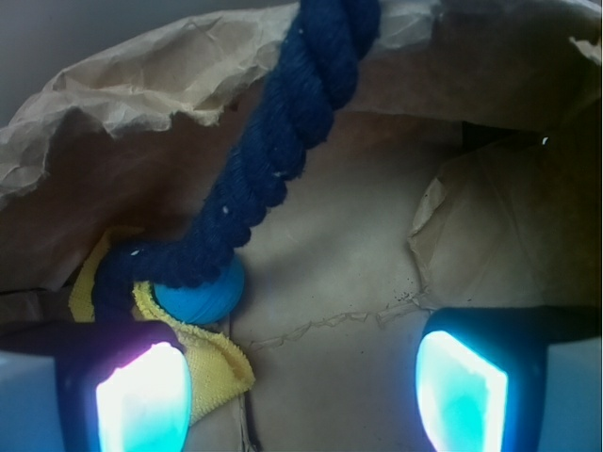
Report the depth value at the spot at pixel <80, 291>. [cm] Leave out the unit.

15.2

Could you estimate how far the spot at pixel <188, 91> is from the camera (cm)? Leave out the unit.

7.7

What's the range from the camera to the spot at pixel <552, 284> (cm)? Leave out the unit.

13.9

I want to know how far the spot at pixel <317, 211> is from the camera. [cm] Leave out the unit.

17.7

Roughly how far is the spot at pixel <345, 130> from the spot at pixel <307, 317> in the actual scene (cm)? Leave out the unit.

10.1

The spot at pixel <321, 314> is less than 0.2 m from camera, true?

yes

